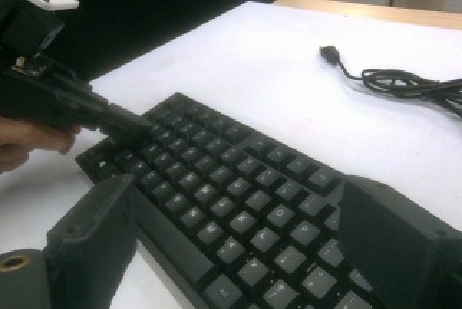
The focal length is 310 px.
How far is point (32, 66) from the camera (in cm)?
23.2
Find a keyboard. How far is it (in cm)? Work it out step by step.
Position in the image: (240, 211)
Endpoints: (190, 300), (344, 175)
Span in pixels = sqrt((344 - 190)^2 + (300 - 175)^2) = 198 px
Physical span: about 12.6 cm
Distance from the camera = focal length * physical span / span in pixels = 310 * 12.6 / 198 = 19.7 cm
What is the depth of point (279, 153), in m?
0.230
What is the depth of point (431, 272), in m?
0.066
